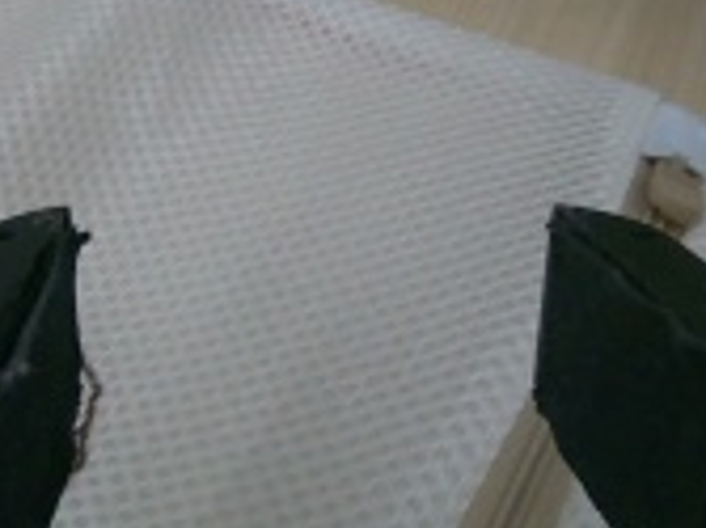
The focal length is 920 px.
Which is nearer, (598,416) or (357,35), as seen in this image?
(598,416)

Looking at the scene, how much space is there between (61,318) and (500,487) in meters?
0.118

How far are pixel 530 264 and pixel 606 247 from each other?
0.390 ft

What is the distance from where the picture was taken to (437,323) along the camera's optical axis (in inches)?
7.89

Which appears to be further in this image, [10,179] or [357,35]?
[357,35]

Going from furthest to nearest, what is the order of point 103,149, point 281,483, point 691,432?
point 103,149 → point 281,483 → point 691,432

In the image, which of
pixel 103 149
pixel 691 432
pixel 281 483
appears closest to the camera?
pixel 691 432

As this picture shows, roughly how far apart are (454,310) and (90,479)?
83 mm

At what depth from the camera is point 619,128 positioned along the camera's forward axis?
9.19 inches

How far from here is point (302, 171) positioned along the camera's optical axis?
217mm

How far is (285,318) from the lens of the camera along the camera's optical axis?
0.643ft

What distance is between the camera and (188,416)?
0.182 metres

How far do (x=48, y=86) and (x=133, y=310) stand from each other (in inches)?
2.61

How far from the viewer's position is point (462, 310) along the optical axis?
0.665ft

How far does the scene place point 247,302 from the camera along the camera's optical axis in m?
0.197

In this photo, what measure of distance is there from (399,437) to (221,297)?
0.154ft

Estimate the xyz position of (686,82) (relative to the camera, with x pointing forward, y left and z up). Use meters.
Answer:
(0.250, -0.086, 0.048)

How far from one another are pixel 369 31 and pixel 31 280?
176 millimetres

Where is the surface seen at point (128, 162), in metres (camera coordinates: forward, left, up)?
(0.212, 0.053, 0.024)

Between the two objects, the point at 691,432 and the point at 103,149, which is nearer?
the point at 691,432

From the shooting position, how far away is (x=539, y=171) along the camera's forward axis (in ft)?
0.734

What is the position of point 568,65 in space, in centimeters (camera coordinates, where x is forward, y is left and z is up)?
(24.3, -5.5, 5.2)

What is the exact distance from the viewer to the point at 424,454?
18.5 cm
